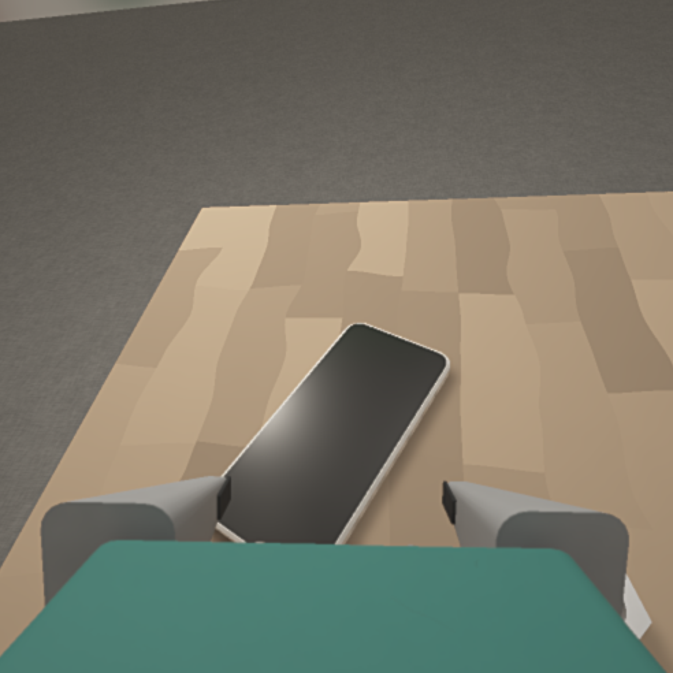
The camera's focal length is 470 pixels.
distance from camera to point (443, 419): 25.4 centimetres
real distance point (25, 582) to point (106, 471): 5.8 centimetres
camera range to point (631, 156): 158.0 centimetres
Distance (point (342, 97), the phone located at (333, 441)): 229.6 centimetres
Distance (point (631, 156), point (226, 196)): 140.6 centimetres
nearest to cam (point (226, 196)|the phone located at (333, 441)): The phone located at (333, 441)
